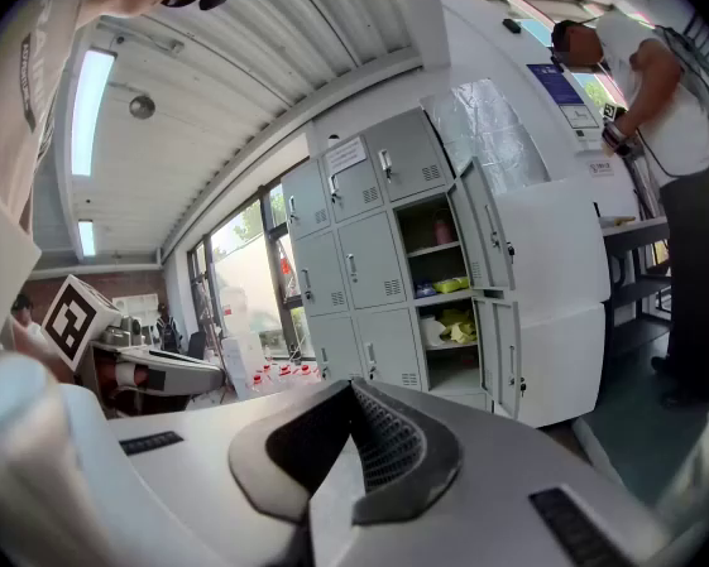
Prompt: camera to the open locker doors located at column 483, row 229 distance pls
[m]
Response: 0.6

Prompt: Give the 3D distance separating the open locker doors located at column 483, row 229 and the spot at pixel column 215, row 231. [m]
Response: 3.6

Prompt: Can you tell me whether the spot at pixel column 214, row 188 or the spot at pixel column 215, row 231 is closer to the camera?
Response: spot at pixel column 214, row 188

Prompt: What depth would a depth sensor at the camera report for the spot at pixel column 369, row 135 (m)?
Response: 0.8

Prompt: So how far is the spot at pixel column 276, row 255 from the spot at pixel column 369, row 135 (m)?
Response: 1.7

